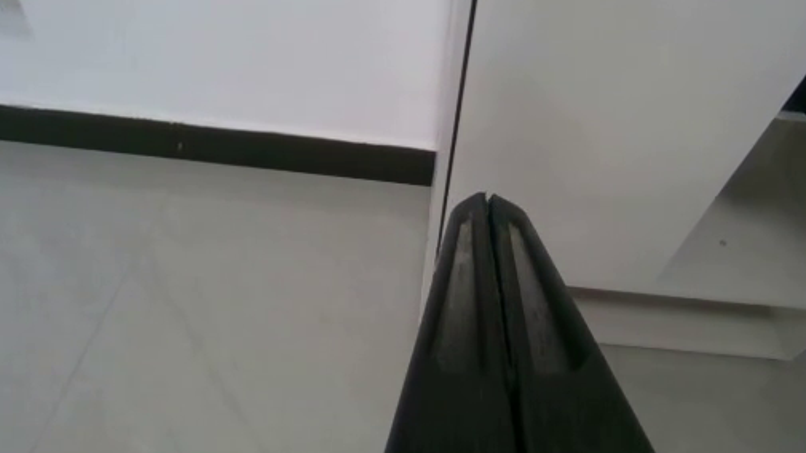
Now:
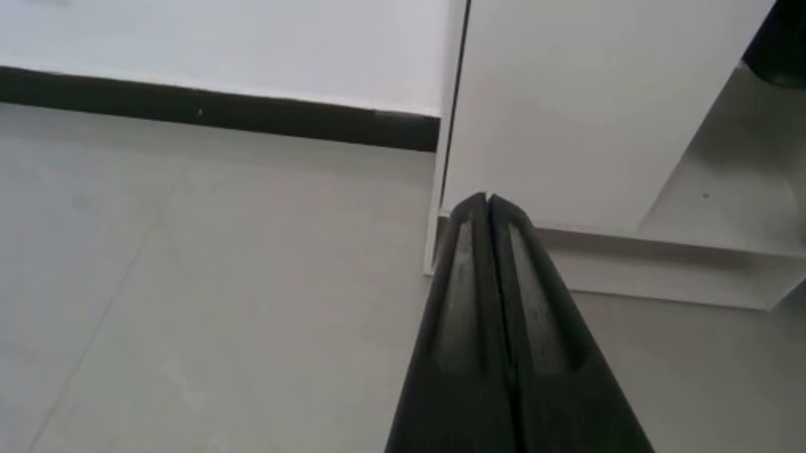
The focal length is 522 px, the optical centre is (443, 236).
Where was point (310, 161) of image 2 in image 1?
[297, 199]
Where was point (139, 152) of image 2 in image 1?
[113, 191]
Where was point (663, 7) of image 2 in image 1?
[688, 61]
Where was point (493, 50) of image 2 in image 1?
[493, 107]
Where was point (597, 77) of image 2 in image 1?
[611, 134]
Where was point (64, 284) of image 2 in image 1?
[27, 344]
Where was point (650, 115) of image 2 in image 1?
[669, 173]
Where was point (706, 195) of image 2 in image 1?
[725, 242]
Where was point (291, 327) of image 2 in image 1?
[274, 390]
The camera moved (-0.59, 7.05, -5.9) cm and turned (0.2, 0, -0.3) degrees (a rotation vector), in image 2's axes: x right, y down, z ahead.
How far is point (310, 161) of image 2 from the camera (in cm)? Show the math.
In image 1: (297, 199)
Lens distortion: small
Corrected for the turn = (297, 199) rotated by (-0.2, 0, 0.3) degrees = (297, 200)
Parallax in y = 200 − 161 = 39 px
Pixels from centre = 200 − 236 = -36 px
Depth = (focal length × move down − pixels from centre × move ahead) ÷ parallax = (522 × 7.05 − (-36) × (-5.9)) ÷ 39 = (3680.1 − 212.4) ÷ 39 = 3467.7 ÷ 39 = 88.9 cm
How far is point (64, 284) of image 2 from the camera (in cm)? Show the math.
In image 1: (27, 344)
Lens distortion: small
Corrected for the turn = (27, 344) rotated by (-0.2, 0, 0.3) degrees = (26, 344)
Parallax in y = 344 − 284 = 60 px
Pixels from centre = 344 − 236 = 108 px
Depth = (focal length × move down − pixels from centre × move ahead) ÷ parallax = (522 × 7.05 − 108 × (-5.9)) ÷ 60 = (3680.1 − (-637.2)) ÷ 60 = 4317.3 ÷ 60 = 72.0 cm
